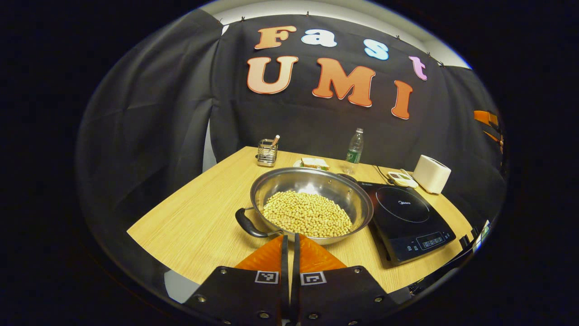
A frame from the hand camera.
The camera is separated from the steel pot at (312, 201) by 14.1 in.
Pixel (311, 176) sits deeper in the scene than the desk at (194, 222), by 6.3 in.
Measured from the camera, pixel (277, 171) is 14.6 in away.
